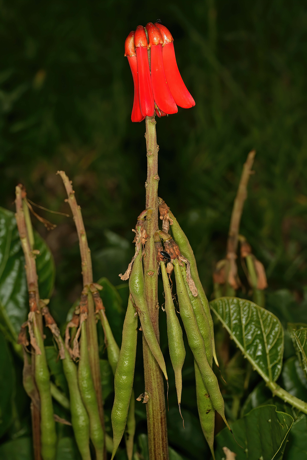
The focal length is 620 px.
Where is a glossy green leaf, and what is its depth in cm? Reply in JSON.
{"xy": [253, 334], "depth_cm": 45.0}
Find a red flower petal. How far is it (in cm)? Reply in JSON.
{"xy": [158, 72], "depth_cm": 35.2}
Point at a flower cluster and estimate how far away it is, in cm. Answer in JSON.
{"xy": [159, 73], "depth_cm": 35.2}
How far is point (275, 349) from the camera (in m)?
0.449
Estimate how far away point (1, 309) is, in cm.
50.7
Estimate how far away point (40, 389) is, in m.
0.404
